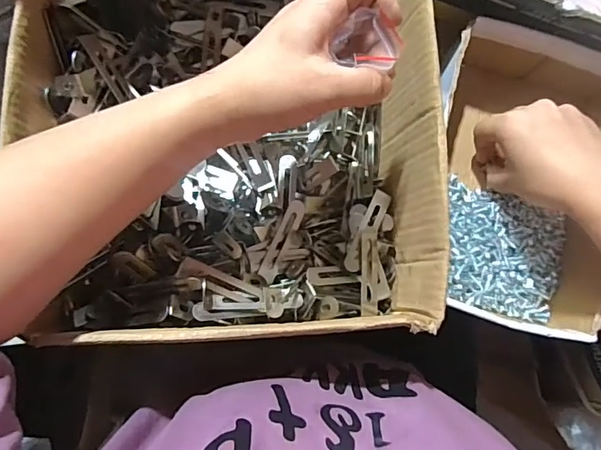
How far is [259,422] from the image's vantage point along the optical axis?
11.01 inches

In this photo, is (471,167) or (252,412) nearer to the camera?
(252,412)

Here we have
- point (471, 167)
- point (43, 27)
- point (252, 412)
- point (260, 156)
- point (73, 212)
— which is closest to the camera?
point (73, 212)

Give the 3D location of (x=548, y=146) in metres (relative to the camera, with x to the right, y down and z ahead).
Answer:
(0.185, -0.059, 0.355)

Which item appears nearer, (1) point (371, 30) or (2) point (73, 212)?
(2) point (73, 212)

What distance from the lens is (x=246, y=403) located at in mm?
297

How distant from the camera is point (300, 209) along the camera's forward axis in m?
0.386

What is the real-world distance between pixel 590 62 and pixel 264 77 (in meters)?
0.324

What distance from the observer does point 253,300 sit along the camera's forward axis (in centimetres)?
35.2

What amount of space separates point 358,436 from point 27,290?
0.711ft

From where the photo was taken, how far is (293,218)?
1.263 ft

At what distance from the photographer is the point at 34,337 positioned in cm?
28.5

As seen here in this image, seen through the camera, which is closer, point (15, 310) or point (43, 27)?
point (15, 310)

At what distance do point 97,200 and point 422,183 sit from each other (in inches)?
8.47

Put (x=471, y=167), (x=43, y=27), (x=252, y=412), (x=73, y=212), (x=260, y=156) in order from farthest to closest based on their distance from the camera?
(x=471, y=167), (x=260, y=156), (x=43, y=27), (x=252, y=412), (x=73, y=212)

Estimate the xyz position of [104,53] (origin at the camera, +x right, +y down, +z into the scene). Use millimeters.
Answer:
(-145, -128, 348)

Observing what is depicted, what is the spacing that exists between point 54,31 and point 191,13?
0.373ft

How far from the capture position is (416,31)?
0.340 m

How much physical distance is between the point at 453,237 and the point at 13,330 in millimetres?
342

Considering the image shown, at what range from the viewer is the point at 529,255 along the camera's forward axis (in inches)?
17.11

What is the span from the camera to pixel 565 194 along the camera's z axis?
1.150 ft

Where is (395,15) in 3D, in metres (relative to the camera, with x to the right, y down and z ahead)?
(0.056, -0.125, 0.280)

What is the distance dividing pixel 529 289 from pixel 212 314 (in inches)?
11.26
